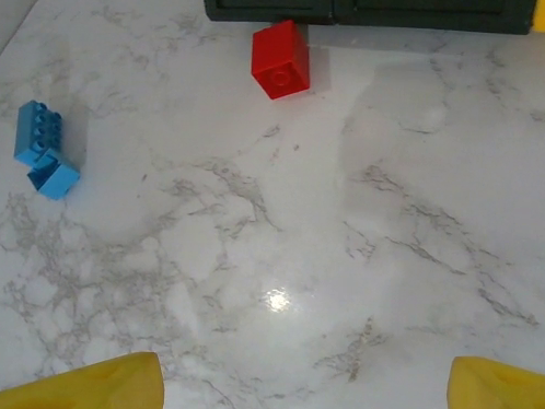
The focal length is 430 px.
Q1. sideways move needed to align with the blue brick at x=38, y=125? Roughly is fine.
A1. left: 252 mm

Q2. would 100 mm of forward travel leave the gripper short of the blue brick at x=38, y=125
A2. yes

